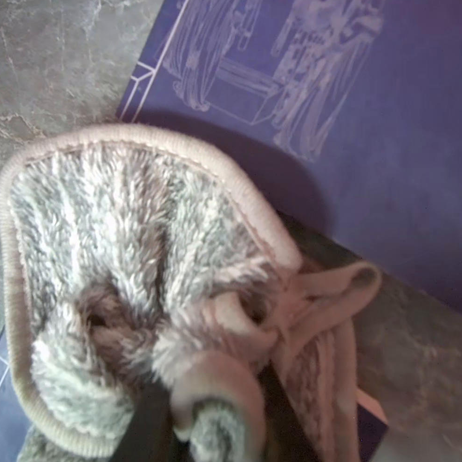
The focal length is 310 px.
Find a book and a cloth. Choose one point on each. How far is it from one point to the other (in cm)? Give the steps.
Book: pixel (424, 69), depth ≈ 8.4 cm
Cloth: pixel (153, 282), depth ≈ 9.7 cm
Offset in the image plane ≈ 9.4 cm
Depth offset = 9.7 - 8.4 = 1.3 cm
Total distance = √(offset in the image plane² + depth offset²) = √(9.4² + 1.3²) = 9.5 cm
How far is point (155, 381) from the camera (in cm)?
7.8
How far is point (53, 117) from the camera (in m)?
0.143
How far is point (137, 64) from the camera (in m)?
0.123
